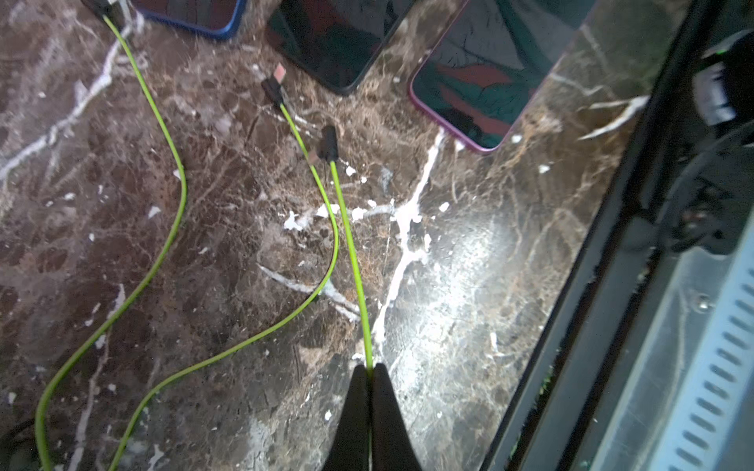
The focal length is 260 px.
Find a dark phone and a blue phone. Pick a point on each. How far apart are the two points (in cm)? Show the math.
Dark phone: pixel (477, 79), depth: about 17.4 cm
Blue phone: pixel (210, 18), depth: about 17.2 cm
Difference across the image: about 17.9 cm
Depth difference = 17.4 - 17.2 = 0.2 cm
Straight-line distance = sqrt(difference across the image^2 + depth difference^2) = sqrt(17.9^2 + 0.2^2) = 17.9 cm
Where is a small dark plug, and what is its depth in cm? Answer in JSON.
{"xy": [328, 144], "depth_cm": 17.1}
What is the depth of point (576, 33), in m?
0.181
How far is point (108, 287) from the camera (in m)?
0.165
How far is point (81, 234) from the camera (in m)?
0.167
